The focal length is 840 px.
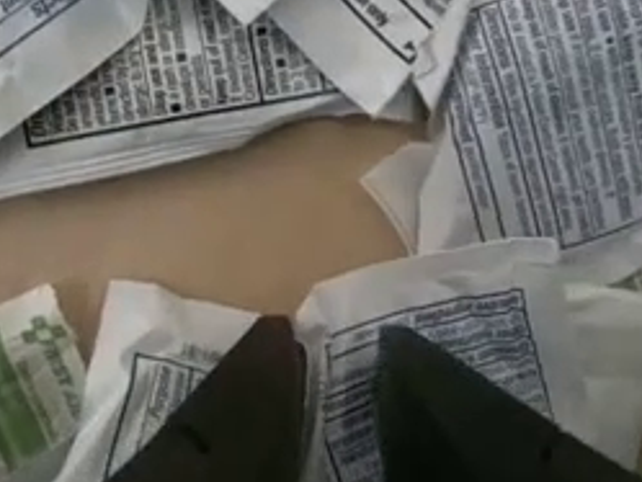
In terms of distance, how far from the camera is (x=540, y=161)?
10.8 cm

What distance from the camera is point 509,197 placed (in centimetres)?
10.8

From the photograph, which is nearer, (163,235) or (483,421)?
(483,421)

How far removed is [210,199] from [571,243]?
47mm

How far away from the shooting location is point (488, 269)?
109 mm

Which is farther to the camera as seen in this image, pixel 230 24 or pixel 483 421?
pixel 230 24

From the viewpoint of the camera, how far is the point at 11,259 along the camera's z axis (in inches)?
4.04

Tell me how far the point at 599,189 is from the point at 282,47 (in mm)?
45

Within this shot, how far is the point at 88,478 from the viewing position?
0.100m

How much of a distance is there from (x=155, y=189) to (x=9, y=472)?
0.041 meters

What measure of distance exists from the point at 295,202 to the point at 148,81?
24 millimetres

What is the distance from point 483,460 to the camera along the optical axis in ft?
0.235

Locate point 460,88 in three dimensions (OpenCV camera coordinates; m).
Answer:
(0.017, -0.019, 0.106)

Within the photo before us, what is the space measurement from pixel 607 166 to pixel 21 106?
7.4cm

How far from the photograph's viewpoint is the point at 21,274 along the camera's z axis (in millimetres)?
103

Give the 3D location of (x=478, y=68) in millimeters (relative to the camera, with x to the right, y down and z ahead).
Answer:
(20, -22, 106)

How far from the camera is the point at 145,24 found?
0.100 meters

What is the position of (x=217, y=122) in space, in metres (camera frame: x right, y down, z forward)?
(-0.013, -0.015, 0.104)

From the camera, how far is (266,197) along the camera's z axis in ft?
0.356
